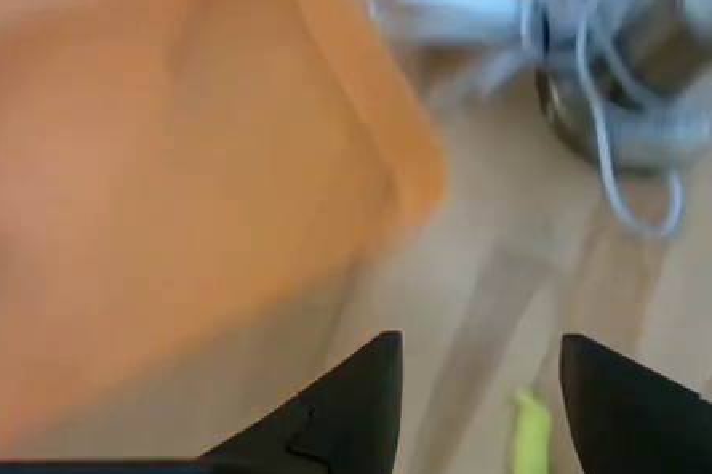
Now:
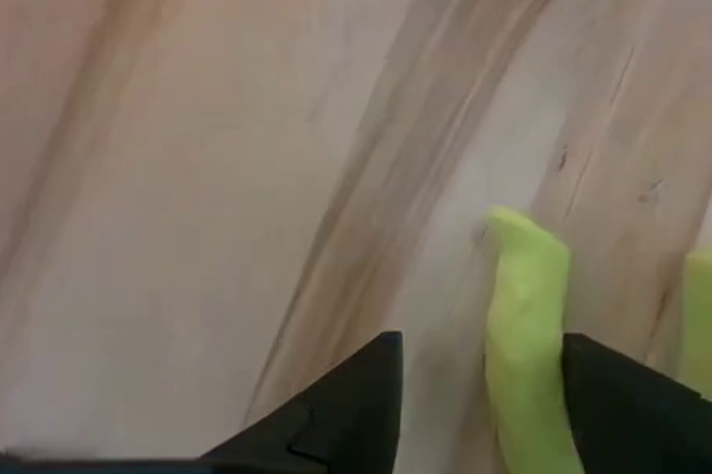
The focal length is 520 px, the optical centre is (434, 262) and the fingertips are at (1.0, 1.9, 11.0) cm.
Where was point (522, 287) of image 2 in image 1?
[528, 430]
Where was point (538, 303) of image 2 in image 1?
[534, 440]
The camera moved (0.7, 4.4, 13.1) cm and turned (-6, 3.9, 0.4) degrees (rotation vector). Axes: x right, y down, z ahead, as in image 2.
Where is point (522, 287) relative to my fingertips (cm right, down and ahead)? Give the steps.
Match in image 1: (528, 430)
Lens distortion: small
Without the rotation = (528, 430) rotated by (6, -3.9, -0.4) degrees = (491, 370)
Shift in y = 370 − 287 = 83 px
Pixels from centre = 370 − 262 = 108 px
Depth = (focal length × move down − pixels from centre × move ahead) / shift = (520 × 4.4 − 108 × 13.1) / 83 = (2288 − 1414.8) / 83 = 873.2 / 83 = 10.5 cm
Right of the camera = (x − centre x) × depth / focal length = (522 − 434) × 10.5 / 520 = 1.8 cm
Down from the camera = (y − centre y) × depth / focal length = (287 − 262) × 10.5 / 520 = 0.5 cm
Offset = (right, down, depth) − fingertips = (1.8, 0.5, 10.5) − (1.0, 1.9, 11.0) = (0.8, -1.4, -0.5) cm
If I closed now, would that point be between the fingertips? maybe
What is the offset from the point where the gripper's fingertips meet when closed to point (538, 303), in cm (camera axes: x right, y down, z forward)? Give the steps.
Match in image 1: (534, 440)
Lens distortion: small
Without the rotation = (534, 440) rotated by (6, -3.9, -0.4) degrees = (496, 379)
Shift in y = 379 − 303 = 76 px
Pixels from centre = 379 − 262 = 117 px
Depth = (focal length × move down − pixels from centre × move ahead) / shift = (520 × 4.4 − 117 × 13.1) / 76 = (2288 − 1532.7) / 76 = 755.3 / 76 = 9.9 cm
Right of the camera = (x − centre x) × depth / focal length = (538 − 434) × 9.9 / 520 = 2.0 cm
Down from the camera = (y − centre y) × depth / focal length = (303 − 262) × 9.9 / 520 = 0.8 cm
Offset = (right, down, depth) − fingertips = (2.0, 0.8, 9.9) − (1.0, 1.9, 11.0) = (1.0, -1.1, -1.1) cm
If I closed now, would that point be between the fingertips? maybe
